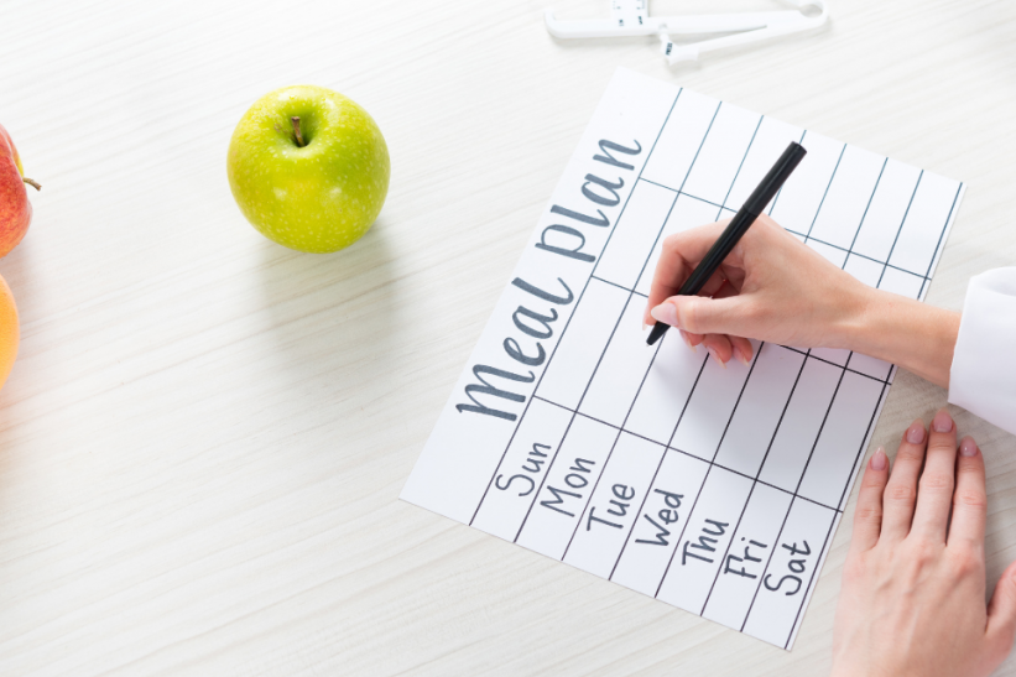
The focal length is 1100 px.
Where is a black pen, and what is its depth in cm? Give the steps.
Position in the image: (736, 228)
Edge pixels: (649, 343), (801, 147)
Size in pixels = √((801 - 649)² + (343 - 147)²) = 248 px
Actual size ≈ 13.1 cm
Distance from the camera = focal length × actual size / size in pixels = 1100 × 13.1 / 248 = 58.1 cm
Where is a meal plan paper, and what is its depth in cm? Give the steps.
Position in the image: (666, 405)
Edge pixels: (590, 572), (787, 126)
Size in pixels = √((787 - 590)² + (572 - 126)²) = 488 px
Actual size ≈ 27.4 cm
Distance from the camera = focal length × actual size / size in pixels = 1100 × 27.4 / 488 = 61.8 cm
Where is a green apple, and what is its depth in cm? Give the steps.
Position in the image: (308, 168)
Edge pixels: (260, 99), (357, 239)
Size in pixels = √((357 - 260)² + (239 - 99)²) = 170 px
Actual size ≈ 9.3 cm
Distance from the camera = focal length × actual size / size in pixels = 1100 × 9.3 / 170 = 60.2 cm
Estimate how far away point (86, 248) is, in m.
0.655
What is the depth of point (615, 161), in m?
0.677
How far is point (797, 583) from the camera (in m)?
0.579
